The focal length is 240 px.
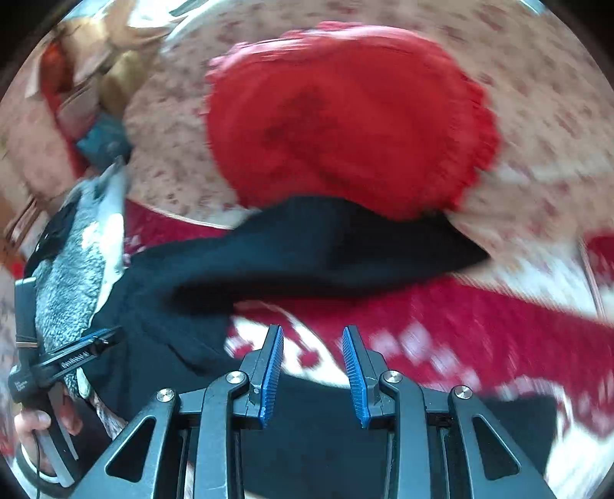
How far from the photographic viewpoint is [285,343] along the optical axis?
0.208 m

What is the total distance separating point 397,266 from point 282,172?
187 mm

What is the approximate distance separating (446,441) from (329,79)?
30.2cm

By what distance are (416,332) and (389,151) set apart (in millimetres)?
191

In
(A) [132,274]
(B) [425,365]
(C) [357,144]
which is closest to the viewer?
(B) [425,365]

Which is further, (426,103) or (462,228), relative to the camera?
(462,228)

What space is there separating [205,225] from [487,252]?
42.8 cm

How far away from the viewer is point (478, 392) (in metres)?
0.132

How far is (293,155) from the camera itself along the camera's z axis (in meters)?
0.266

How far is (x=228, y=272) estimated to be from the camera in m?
0.212

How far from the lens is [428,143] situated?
0.685 feet

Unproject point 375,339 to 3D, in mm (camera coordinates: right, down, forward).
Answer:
(57, 57, 189)

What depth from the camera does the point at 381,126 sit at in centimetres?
21.1

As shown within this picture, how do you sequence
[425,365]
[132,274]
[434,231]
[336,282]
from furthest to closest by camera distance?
[132,274]
[434,231]
[336,282]
[425,365]

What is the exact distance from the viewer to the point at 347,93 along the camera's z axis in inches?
7.80

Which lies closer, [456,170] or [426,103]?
[426,103]

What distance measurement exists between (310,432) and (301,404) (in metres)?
0.024

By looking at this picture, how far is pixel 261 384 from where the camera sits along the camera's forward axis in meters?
0.074

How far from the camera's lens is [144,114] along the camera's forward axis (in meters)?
0.477

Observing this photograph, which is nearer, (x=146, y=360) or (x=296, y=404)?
(x=296, y=404)

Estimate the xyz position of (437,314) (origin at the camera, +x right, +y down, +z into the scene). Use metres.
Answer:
(0.115, 0.037, 0.186)

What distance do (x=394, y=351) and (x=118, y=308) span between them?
370 mm

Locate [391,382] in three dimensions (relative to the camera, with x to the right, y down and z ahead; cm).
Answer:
(2.9, 3.9, 7.4)
